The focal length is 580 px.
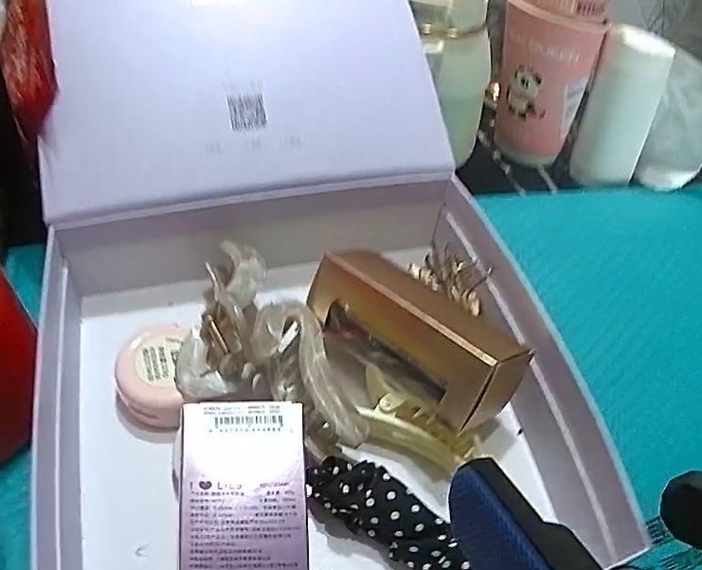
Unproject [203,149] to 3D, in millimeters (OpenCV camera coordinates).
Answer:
(-74, -70, 286)

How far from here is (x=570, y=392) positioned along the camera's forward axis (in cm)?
24.2

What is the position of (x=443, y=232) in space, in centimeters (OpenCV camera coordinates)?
(5.5, -3.0, 33.9)

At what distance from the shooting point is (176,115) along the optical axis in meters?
0.284

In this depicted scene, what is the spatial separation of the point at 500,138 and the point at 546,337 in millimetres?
259

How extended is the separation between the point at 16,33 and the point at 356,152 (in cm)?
21.2

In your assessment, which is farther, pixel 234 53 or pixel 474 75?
pixel 474 75

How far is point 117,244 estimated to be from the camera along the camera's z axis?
0.934 ft

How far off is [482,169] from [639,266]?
0.148m

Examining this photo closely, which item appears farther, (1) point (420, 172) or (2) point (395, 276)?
(1) point (420, 172)

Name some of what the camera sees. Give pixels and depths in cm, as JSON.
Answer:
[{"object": "lavender box lid", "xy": [230, 49], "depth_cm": 29.6}]

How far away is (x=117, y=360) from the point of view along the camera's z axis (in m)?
0.255

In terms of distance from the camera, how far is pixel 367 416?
0.840 ft

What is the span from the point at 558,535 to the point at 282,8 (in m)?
0.305

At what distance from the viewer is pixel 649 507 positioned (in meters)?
0.259

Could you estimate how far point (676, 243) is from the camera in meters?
0.400

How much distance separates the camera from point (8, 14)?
291 mm

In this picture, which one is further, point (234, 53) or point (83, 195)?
point (234, 53)
